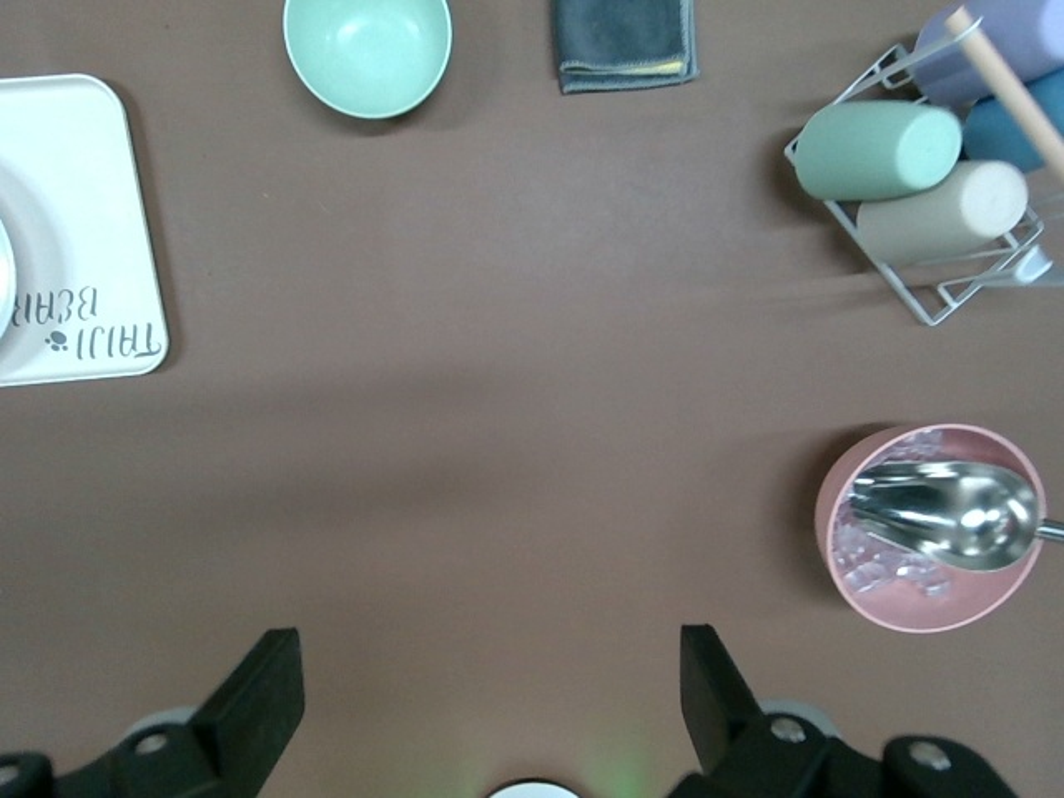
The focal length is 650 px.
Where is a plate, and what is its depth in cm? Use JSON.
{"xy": [87, 320], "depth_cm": 60.1}
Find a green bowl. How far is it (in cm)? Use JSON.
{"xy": [368, 57], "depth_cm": 55.6}
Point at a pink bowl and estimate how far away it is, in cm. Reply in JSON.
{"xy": [895, 605], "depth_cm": 61.2}
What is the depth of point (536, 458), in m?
0.637
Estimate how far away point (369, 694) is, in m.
0.681
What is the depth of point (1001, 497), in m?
0.569
